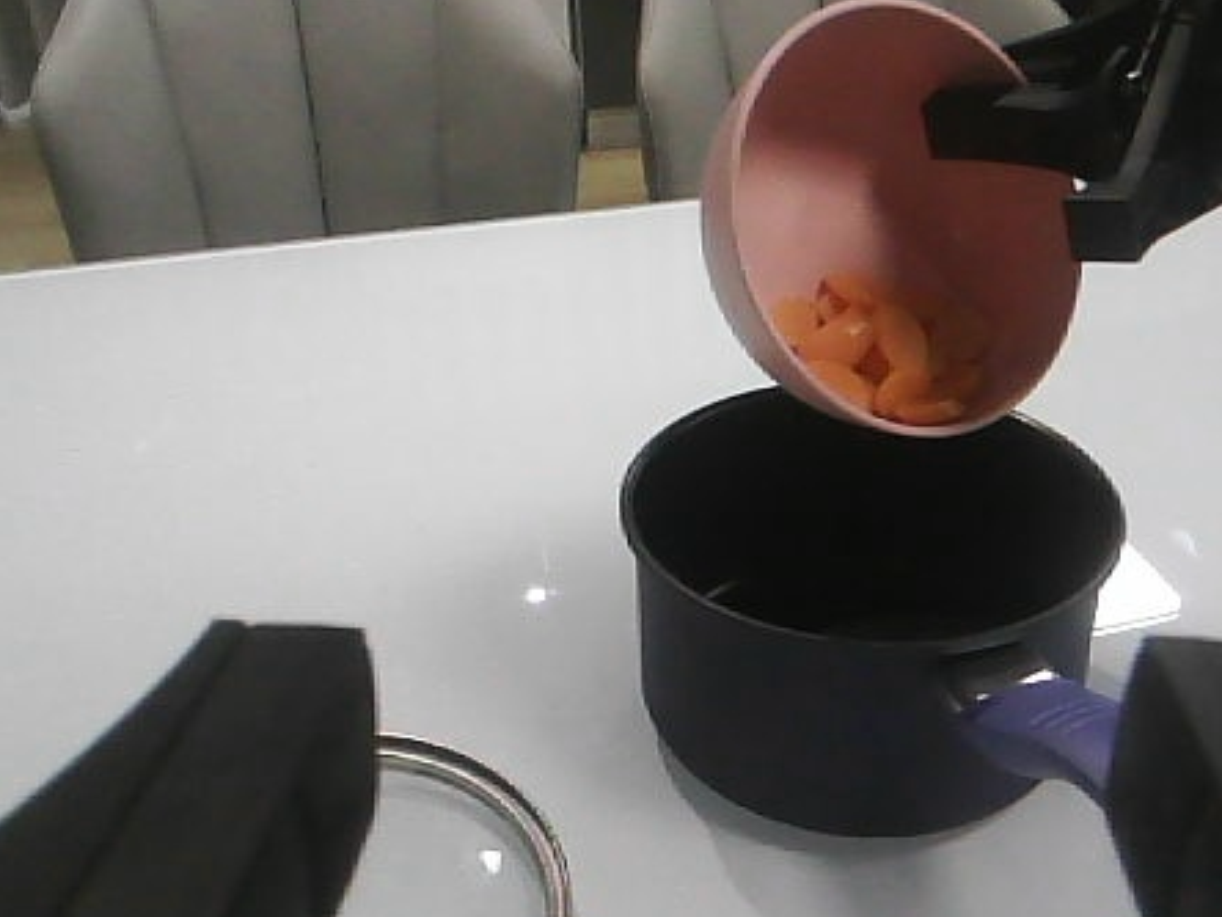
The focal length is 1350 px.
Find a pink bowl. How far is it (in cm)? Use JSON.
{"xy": [824, 180], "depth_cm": 45.4}
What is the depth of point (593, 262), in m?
0.871
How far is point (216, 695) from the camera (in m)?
0.094
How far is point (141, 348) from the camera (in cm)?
75.6
